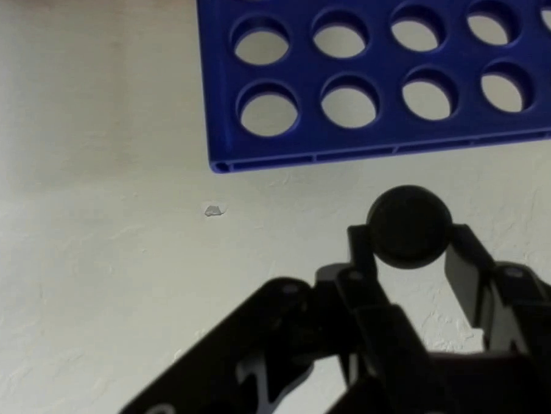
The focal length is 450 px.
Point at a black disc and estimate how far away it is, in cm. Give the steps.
Position in the image: (410, 217)
Endpoints: (400, 187), (421, 266)
Apparent size = √((421 − 400)² + (266 − 187)²) = 82 px
Actual size ≈ 3.0 cm
Depth = focal length × actual size / apparent size = 450 × 3.0 / 82 = 16.5 cm
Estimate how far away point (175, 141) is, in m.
0.365
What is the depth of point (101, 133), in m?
0.358
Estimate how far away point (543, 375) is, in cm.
8.0
